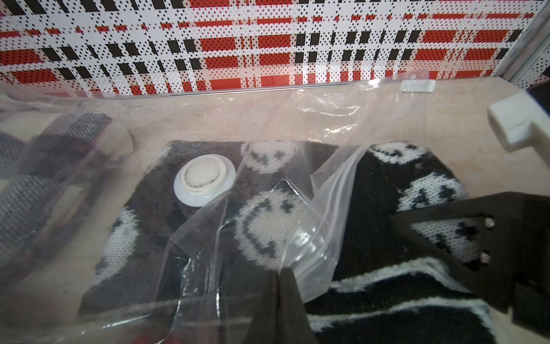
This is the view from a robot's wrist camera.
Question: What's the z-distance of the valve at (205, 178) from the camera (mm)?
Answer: 236 mm

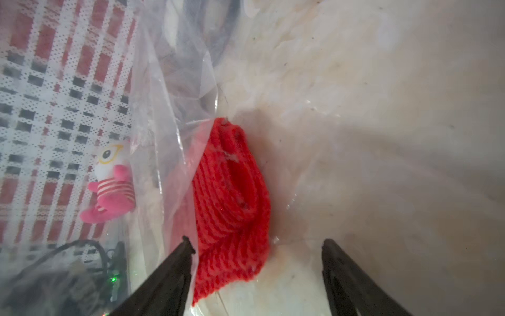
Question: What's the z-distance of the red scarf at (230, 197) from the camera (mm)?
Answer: 127 mm

